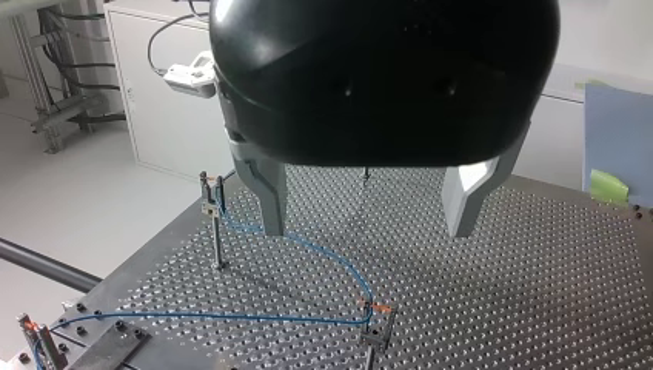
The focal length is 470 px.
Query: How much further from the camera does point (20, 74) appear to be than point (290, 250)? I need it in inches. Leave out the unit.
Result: 71.5
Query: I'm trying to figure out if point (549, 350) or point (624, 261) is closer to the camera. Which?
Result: point (549, 350)
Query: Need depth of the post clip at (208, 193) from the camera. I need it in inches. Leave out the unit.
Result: 25.7
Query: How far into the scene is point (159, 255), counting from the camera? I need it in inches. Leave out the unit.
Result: 29.2
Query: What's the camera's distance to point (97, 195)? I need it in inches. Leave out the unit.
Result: 79.3
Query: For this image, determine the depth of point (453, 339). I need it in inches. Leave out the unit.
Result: 25.4
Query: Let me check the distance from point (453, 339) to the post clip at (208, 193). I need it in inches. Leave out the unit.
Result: 15.5
